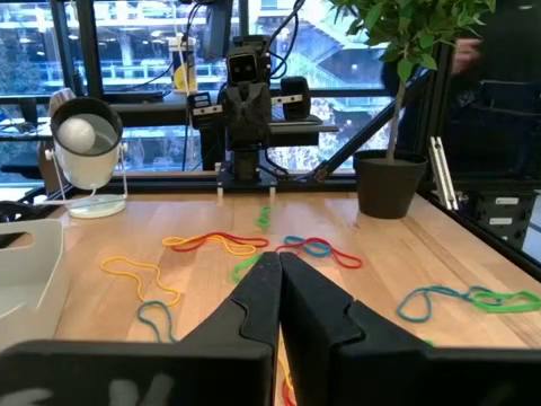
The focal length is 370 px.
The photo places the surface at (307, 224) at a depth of 61.4 cm.
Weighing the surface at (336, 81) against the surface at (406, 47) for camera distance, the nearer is the surface at (406, 47).
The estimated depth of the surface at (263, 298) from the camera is 7.5 cm.
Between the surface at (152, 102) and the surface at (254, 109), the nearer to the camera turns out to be the surface at (254, 109).
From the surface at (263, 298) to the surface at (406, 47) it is 59.3 cm.
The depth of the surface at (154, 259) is 48.7 cm.
